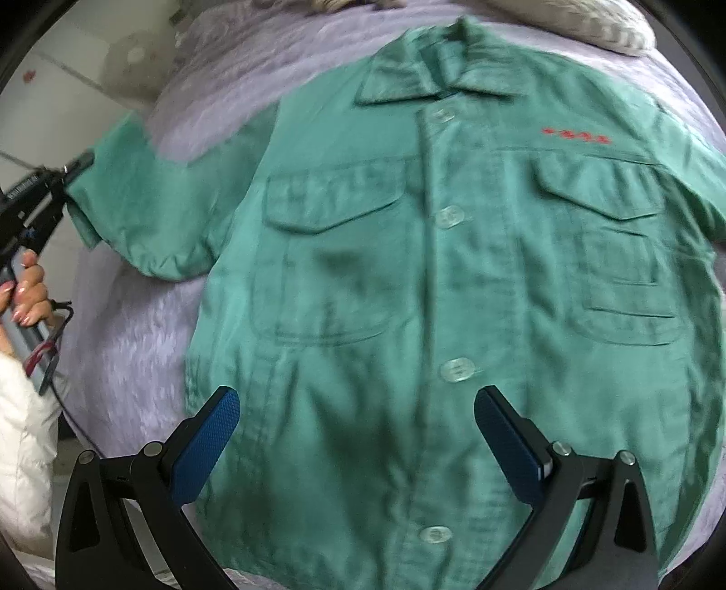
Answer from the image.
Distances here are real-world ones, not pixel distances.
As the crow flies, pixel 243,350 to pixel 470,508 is 20.8cm.
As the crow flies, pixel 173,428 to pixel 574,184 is 45.4cm.
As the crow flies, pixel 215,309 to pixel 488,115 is 30.8cm.
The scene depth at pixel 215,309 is 23.4cm.
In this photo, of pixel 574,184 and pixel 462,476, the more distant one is pixel 574,184.
